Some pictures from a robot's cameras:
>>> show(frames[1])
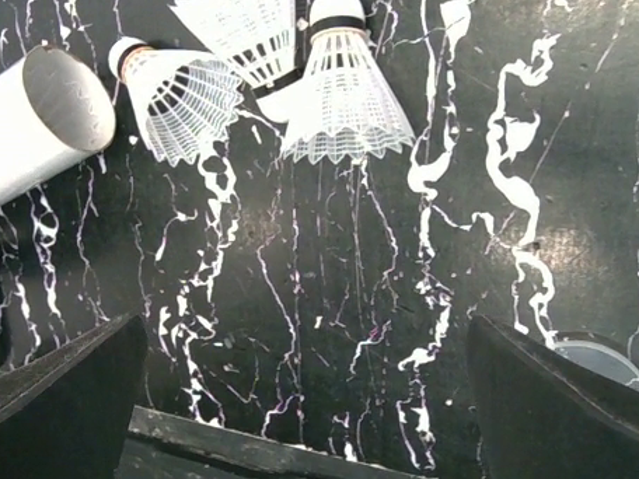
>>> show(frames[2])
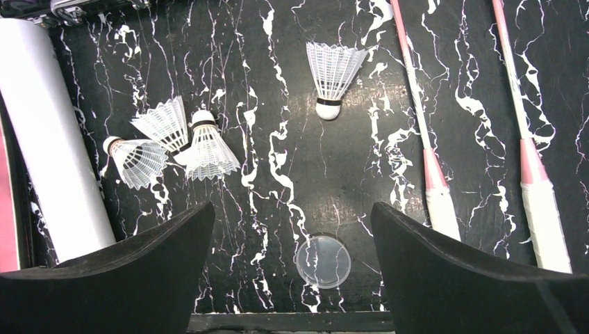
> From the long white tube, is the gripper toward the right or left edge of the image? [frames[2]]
Right.
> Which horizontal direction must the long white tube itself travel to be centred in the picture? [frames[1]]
Right.
